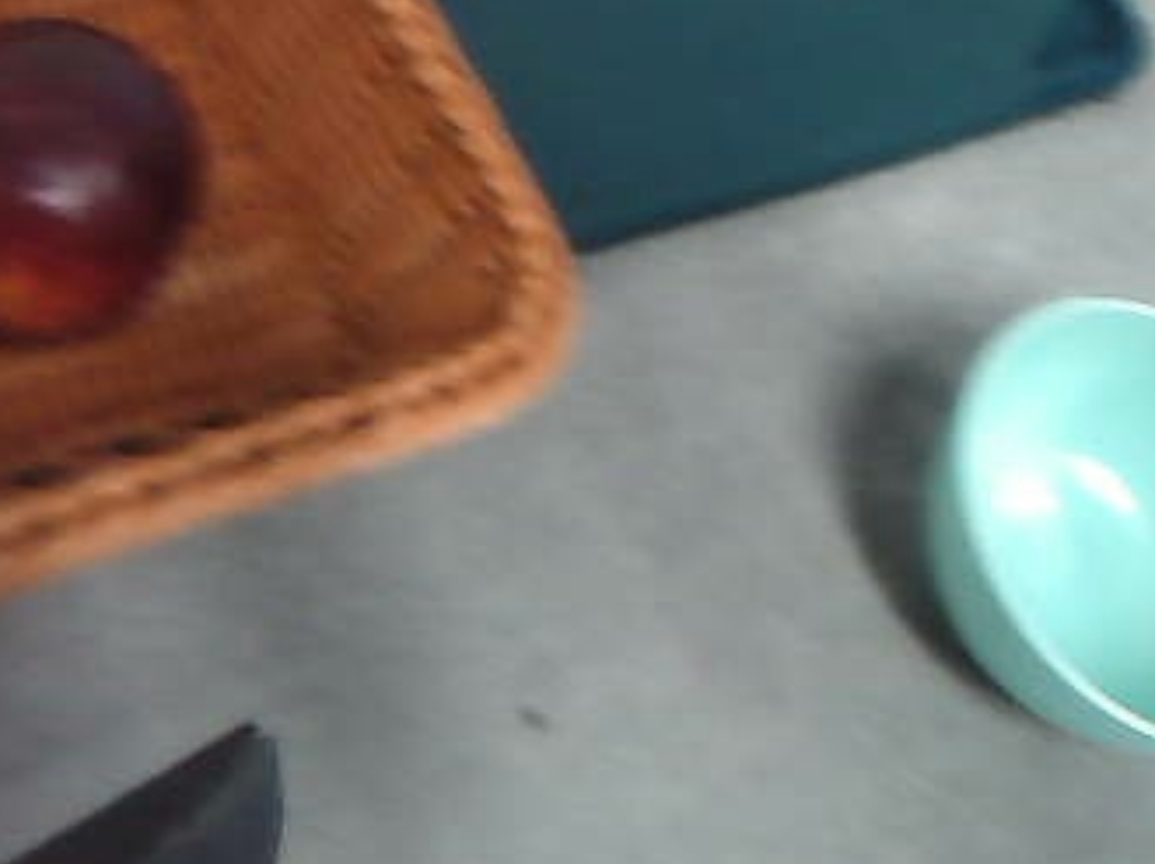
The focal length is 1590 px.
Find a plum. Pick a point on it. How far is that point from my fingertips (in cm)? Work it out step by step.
Where the fingertips would meet: pixel (805, 761), depth ≈ 12.3 cm
Plum: pixel (36, 183), depth ≈ 30.5 cm
Ahead = object depth - fingertip depth = 30.5 - 12.3 = 18.2 cm
Right of the fingertips ≈ -14.5 cm
Down from the fingertips ≈ -6.7 cm
Distance = √(ahead² + right² + down²) = √(18.2² + (-14.5)² + (-6.7)²) = 24.2 cm
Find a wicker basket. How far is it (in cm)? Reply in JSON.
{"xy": [362, 131], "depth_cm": 36.9}
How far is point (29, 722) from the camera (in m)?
0.32
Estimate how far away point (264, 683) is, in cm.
34.5
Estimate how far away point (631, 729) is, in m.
0.38
